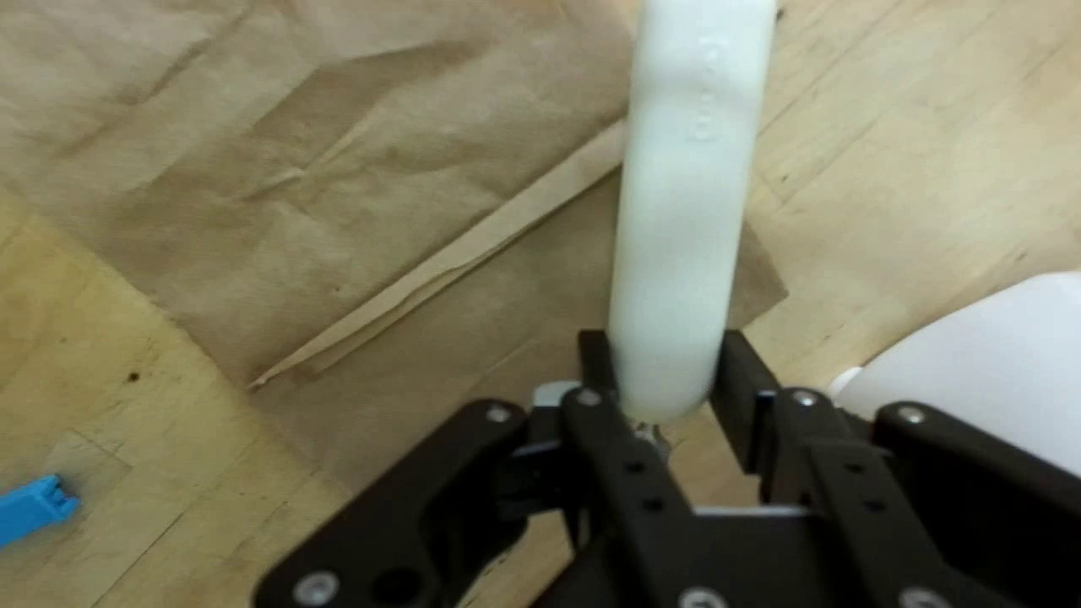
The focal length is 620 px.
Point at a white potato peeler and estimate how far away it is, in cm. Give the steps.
Position in the image: (688, 194)
Endpoints: (619, 198), (742, 217)
Size in the image = sqrt((742 - 619)^2 + (217 - 198)^2) = 124 px
Physical size ≈ 2.9 cm
Distance from the camera = focal length * physical size / size in the image = 620 * 2.9 / 124 = 14.5 cm
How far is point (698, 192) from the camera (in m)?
0.140
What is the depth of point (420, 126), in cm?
18.2
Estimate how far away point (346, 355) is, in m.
0.206
